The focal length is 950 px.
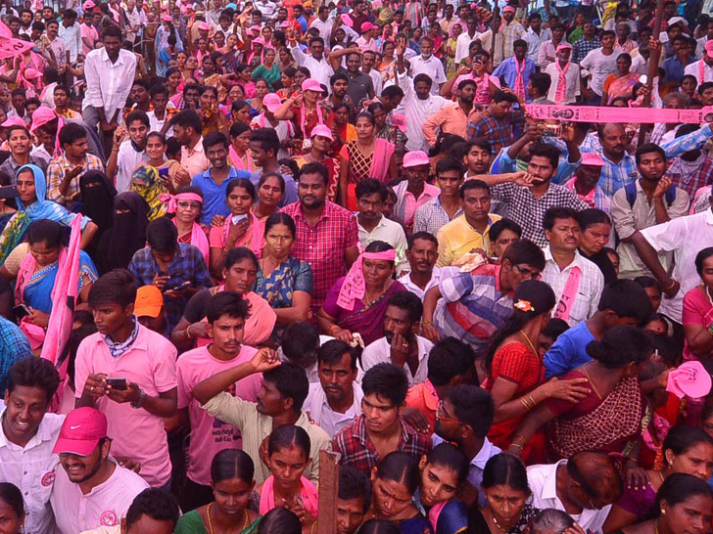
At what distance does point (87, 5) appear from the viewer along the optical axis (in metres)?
16.6

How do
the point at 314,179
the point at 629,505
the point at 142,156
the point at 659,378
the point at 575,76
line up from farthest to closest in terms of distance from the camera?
1. the point at 575,76
2. the point at 142,156
3. the point at 314,179
4. the point at 659,378
5. the point at 629,505

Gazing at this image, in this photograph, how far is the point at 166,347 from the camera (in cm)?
379

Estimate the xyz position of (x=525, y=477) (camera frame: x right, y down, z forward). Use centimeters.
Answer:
(55, 68, 309)

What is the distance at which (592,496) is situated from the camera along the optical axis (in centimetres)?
322

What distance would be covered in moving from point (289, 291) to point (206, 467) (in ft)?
3.72

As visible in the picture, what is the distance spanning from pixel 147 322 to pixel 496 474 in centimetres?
204

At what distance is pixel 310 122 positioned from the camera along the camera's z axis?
7873 mm

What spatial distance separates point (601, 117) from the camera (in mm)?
5875

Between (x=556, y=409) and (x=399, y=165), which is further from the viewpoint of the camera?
(x=399, y=165)

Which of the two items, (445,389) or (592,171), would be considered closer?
(445,389)

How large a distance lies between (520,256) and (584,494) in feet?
4.50

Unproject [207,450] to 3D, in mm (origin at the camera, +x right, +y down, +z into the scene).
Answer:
(-625, 769, 3916)

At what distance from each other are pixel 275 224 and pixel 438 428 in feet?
5.10

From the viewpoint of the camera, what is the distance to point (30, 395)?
3.27 metres

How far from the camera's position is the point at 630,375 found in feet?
12.3

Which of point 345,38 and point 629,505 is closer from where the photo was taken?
point 629,505

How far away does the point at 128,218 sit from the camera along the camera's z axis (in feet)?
18.2

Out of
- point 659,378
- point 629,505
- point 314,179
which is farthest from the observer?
point 314,179

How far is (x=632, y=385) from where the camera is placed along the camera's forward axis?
376 centimetres

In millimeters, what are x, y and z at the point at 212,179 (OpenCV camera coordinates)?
(-925, -560, 6004)

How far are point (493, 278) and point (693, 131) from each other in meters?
2.84

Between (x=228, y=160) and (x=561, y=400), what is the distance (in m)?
3.44
